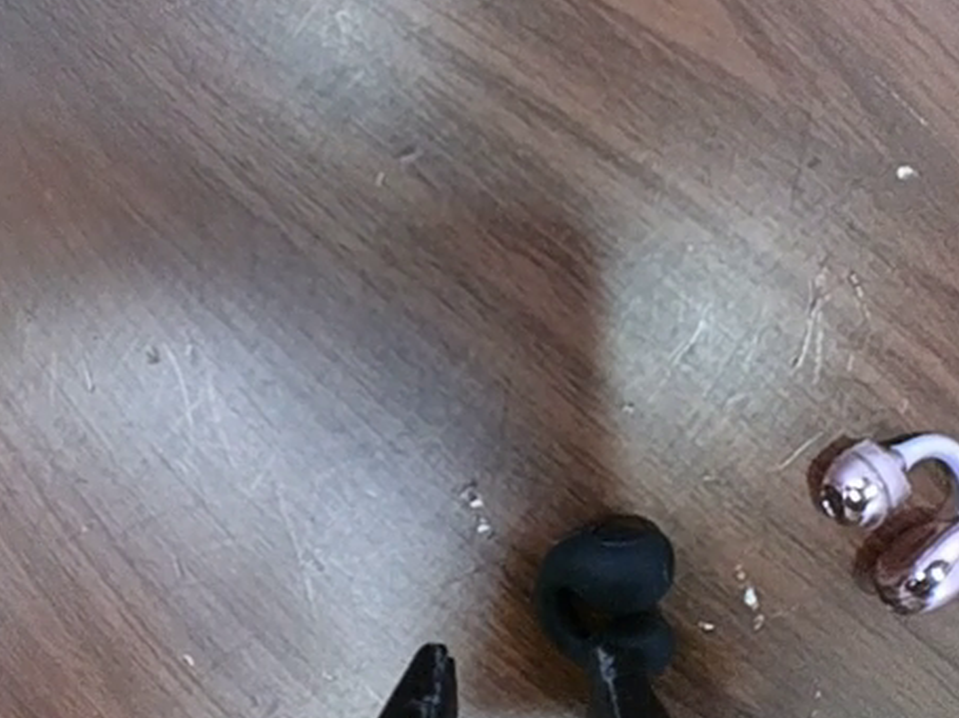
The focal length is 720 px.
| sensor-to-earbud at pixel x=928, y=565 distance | 9.1 centimetres |
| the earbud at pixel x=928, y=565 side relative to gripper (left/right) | Right |
